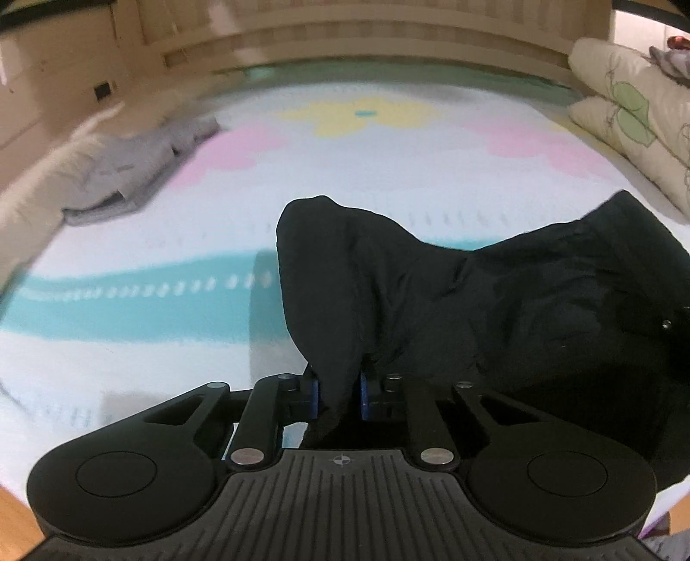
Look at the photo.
What distance separates the spot at pixel (342, 198) from the camera?
A: 36.8 centimeters
B: 69.0 centimeters
C: 19.6 centimeters
Answer: A: 36.8 centimeters
What distance separates the spot at pixel (317, 234) from the camera?
A: 12.7 centimeters
B: 18.1 centimeters
Answer: B: 18.1 centimeters
What distance separates the spot at pixel (486, 191) from the camera?
A: 66.5 centimeters
B: 37.2 centimeters
C: 119.0 centimeters
Answer: B: 37.2 centimeters
What distance separates the spot at pixel (413, 95) from the camera?
A: 335.3 centimeters
B: 736.7 centimeters
C: 152.6 centimeters
D: 69.4 centimeters
Answer: D: 69.4 centimeters
What distance separates the spot at pixel (431, 128) from the camera?
A: 435.9 centimeters
B: 106.6 centimeters
C: 52.7 centimeters
D: 215.5 centimeters
Answer: C: 52.7 centimeters
